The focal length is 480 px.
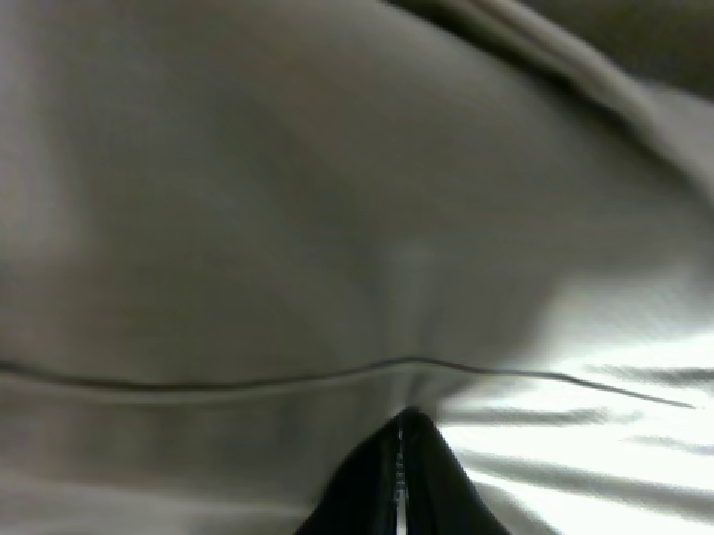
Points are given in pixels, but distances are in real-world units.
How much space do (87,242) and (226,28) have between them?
0.050 m

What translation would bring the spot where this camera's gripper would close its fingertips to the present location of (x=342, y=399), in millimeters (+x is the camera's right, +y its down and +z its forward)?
(-11, -2, 24)

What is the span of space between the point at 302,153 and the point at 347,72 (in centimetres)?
1.8

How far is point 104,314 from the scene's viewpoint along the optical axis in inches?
4.19

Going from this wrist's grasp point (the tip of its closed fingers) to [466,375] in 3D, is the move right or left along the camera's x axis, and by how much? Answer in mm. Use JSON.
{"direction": "right", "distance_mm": 19}

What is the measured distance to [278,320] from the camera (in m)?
0.110

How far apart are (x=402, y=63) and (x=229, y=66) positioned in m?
0.031

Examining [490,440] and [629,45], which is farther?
[490,440]

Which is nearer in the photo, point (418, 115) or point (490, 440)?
point (418, 115)

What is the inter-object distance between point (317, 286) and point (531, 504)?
9.5cm

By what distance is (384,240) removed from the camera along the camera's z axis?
10.4cm

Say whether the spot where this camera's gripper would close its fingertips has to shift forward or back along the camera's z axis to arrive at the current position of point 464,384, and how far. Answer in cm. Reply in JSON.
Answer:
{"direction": "forward", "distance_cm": 2.4}

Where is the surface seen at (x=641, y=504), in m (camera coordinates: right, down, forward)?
(0.089, 0.074, 0.142)

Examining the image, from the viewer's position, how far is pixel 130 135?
94 millimetres

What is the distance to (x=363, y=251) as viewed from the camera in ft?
0.344

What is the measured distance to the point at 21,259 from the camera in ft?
0.332

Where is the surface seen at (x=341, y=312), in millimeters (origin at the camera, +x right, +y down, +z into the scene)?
(-3, 10, 110)

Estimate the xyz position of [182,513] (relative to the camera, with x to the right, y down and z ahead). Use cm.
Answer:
(-4.6, 6.5, 13.0)

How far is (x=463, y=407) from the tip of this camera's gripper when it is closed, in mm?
33

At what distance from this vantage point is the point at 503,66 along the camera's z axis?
0.300 feet

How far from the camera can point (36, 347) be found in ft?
0.352

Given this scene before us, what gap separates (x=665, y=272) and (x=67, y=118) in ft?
0.431

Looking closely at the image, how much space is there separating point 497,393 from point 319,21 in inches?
3.64

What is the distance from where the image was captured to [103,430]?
0.116 metres
